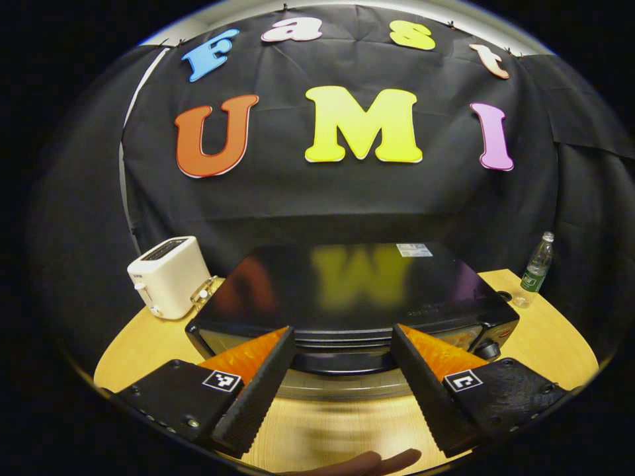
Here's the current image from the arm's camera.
Locate a white toaster and estimate the distance from the camera (millimeters).
=> (169,276), 358mm
How far is the point at (486,168) from where the picture was taken? (Unit: millimeters) Roughly is fine.
=> 463mm.
